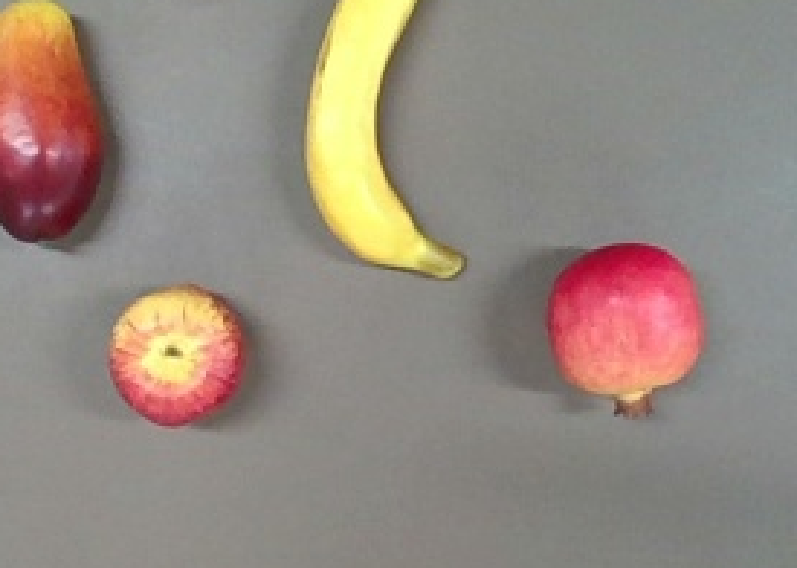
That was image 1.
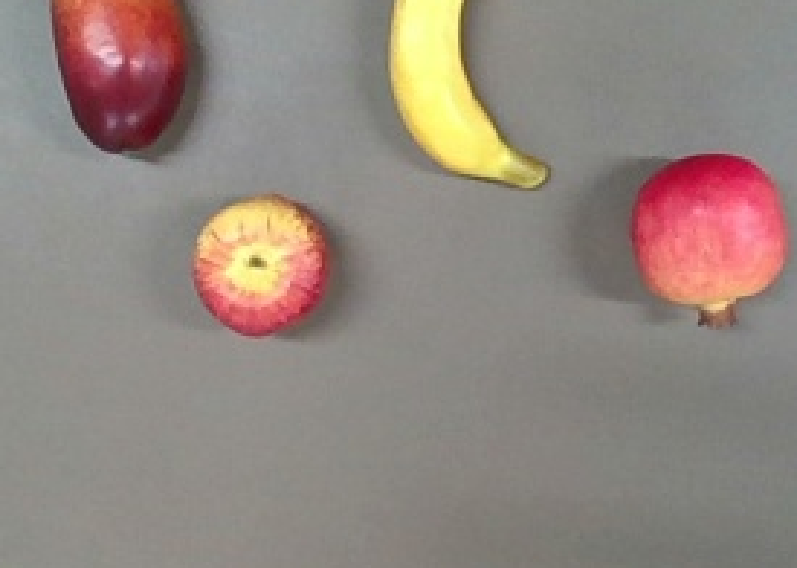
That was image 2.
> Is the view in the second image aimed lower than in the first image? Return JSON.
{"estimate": "yes"}
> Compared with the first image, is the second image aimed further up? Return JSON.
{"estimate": "no"}
